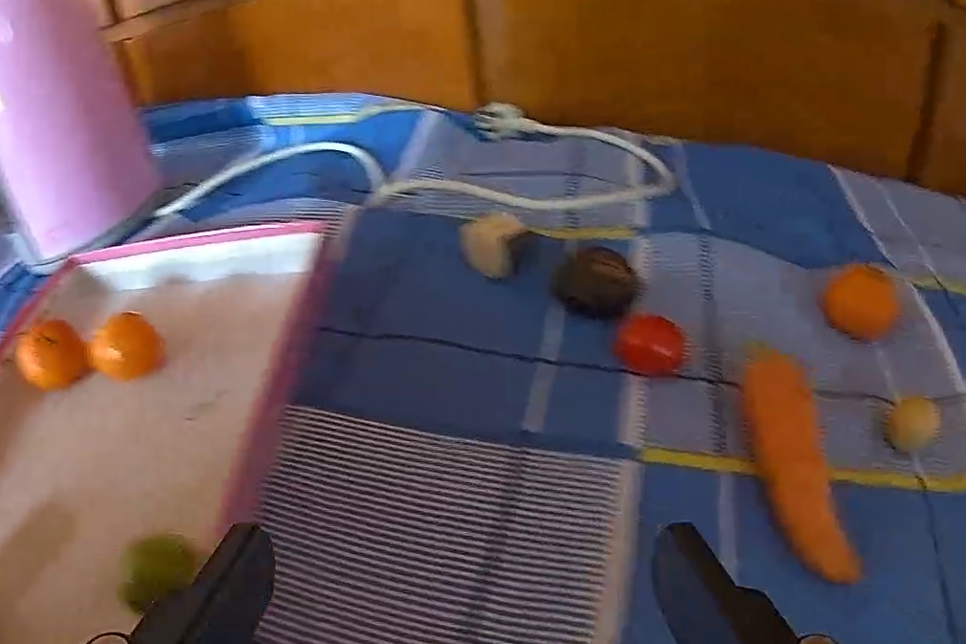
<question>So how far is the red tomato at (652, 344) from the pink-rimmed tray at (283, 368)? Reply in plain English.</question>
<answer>It's about 15.4 cm.</answer>
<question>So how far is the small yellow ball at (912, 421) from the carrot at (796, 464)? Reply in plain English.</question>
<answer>It's about 6.9 cm.</answer>
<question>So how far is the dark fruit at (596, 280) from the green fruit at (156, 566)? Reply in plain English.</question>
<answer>It's about 22.2 cm.</answer>
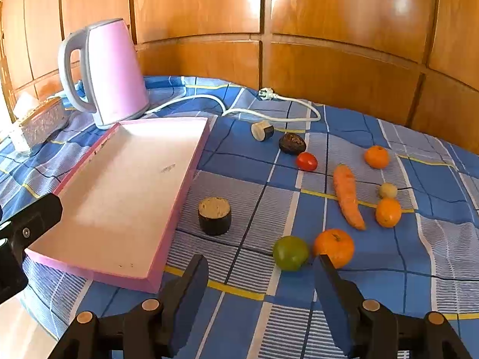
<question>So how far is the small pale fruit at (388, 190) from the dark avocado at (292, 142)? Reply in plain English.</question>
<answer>It's about 16.0 cm.</answer>
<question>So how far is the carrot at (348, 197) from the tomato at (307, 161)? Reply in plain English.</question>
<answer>It's about 8.5 cm.</answer>
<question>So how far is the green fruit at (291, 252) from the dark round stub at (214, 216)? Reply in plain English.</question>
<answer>It's about 8.1 cm.</answer>
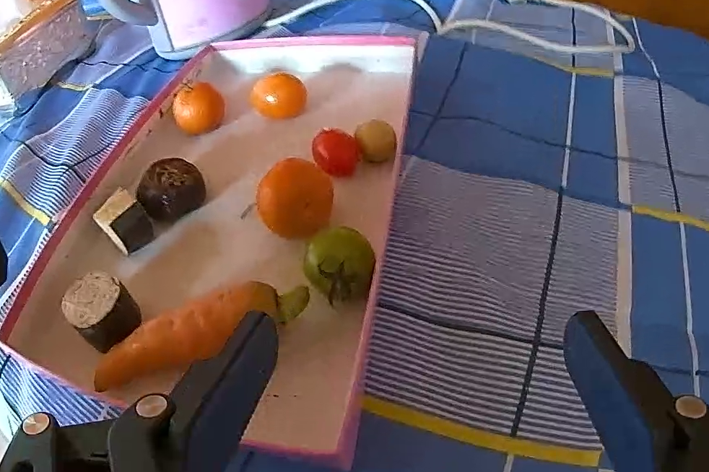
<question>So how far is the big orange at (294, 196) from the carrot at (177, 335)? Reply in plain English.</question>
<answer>It's about 8.7 cm.</answer>
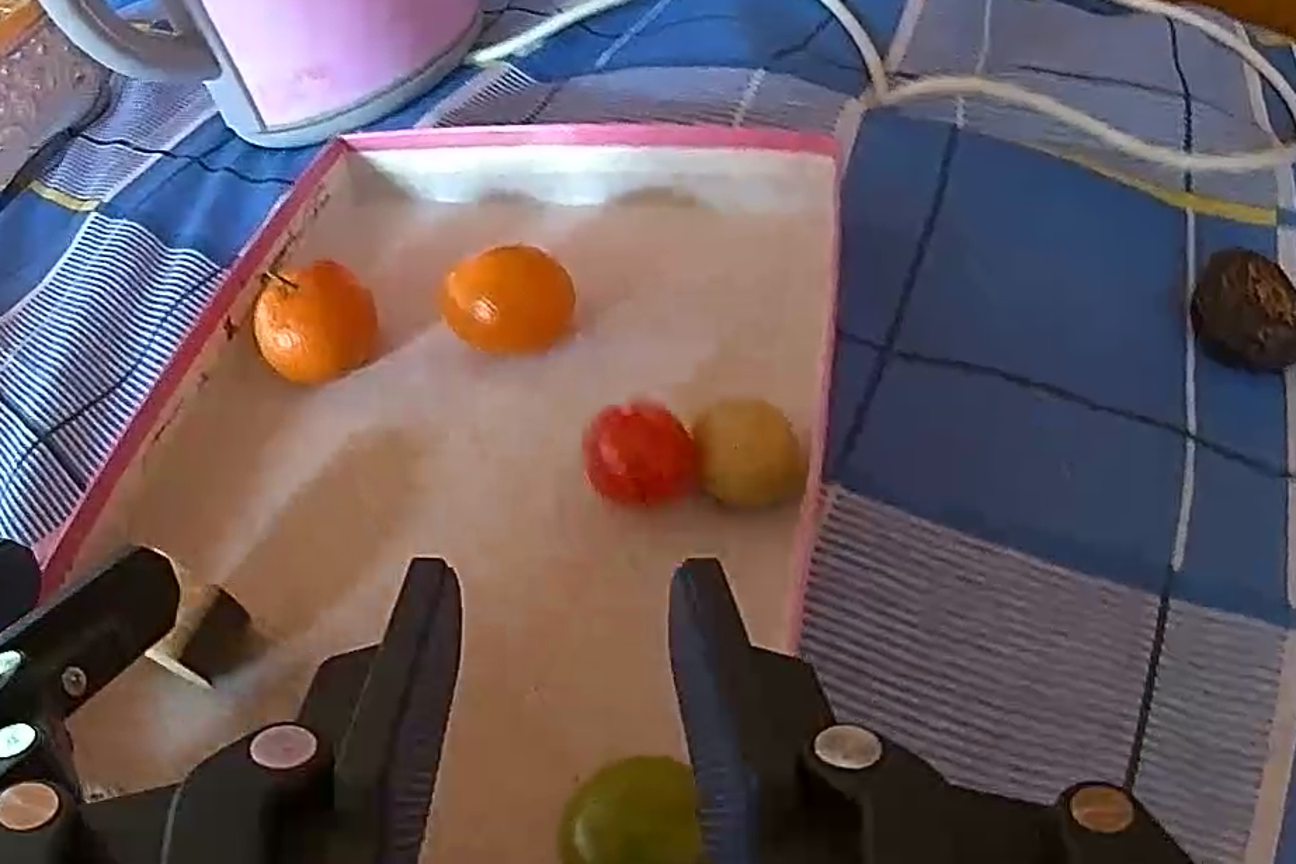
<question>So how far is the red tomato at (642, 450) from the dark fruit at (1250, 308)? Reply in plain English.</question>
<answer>It's about 18.8 cm.</answer>
